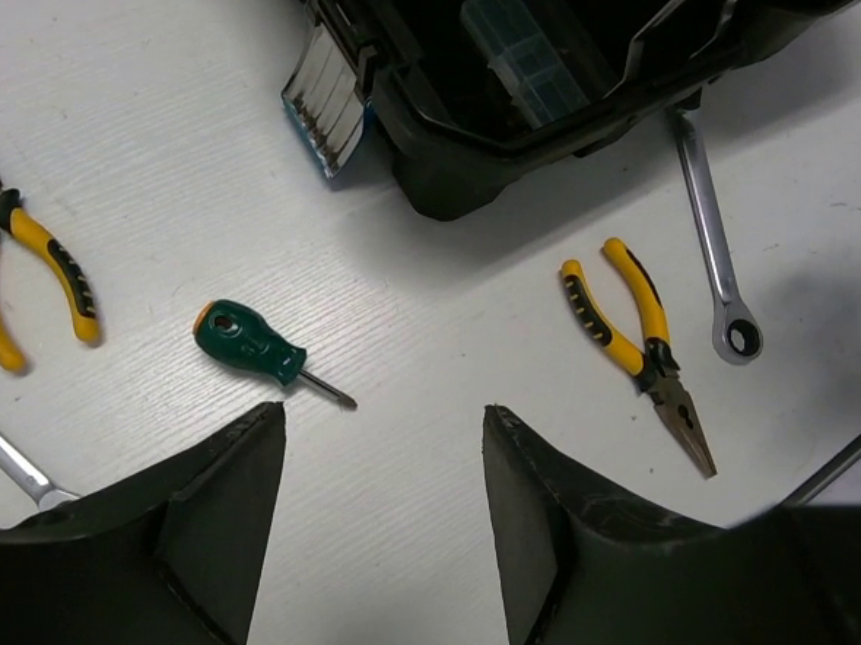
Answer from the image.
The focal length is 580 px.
### Which side of the small wrench seen at column 15, row 464, left or right as the camera sees it, would you poke so that it slides farther from the green screwdriver seen at column 232, row 333?
a. left
b. right
b.

### From the camera's own point of view, is the green screwdriver seen at column 232, row 333 toward its left or right?
a. left
b. right
a.

### If you had to nudge the small wrench seen at column 15, row 464 out of the gripper's reach, which direction, right or left, in the camera frame would you nudge it?
a. right
b. left
b.

### To drag a selection box from the center of the green screwdriver seen at column 232, row 333 to the center of the small wrench seen at column 15, row 464 in top-origin pixel coordinates, would the y displacement be positive or negative?
a. negative
b. positive
b.

